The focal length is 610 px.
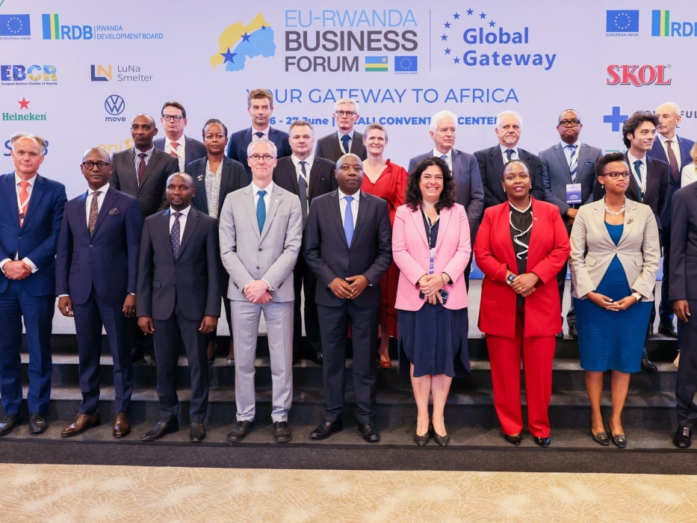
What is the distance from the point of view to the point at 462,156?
390 cm

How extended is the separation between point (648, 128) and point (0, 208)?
12.9ft

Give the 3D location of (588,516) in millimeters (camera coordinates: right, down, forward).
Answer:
(1127, 1199, 2809)

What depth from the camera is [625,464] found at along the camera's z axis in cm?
325

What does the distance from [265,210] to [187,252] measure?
491 millimetres

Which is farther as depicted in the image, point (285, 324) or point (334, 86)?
point (334, 86)

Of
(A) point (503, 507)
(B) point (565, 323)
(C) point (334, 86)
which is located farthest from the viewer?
(C) point (334, 86)

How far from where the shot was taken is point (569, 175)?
3.86 meters

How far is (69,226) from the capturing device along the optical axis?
355cm

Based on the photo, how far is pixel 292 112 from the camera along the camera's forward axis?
21.6 ft

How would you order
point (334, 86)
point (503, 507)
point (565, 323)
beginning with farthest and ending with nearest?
1. point (334, 86)
2. point (565, 323)
3. point (503, 507)

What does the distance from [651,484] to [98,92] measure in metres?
6.36

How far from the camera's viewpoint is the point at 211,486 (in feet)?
10.5

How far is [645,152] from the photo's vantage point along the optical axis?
3812 millimetres

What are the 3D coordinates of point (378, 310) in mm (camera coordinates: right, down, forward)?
(174, 283, 3500)

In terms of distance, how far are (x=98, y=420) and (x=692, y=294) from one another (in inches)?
138

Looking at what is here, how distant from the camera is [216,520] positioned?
2.86 meters

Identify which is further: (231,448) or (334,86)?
(334,86)

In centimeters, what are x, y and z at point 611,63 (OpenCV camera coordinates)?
(278, -210, 631)

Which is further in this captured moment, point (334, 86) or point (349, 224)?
point (334, 86)

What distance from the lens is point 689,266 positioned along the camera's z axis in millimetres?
3269

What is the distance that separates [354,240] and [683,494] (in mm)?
2141

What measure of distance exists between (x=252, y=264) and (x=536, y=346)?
165 cm
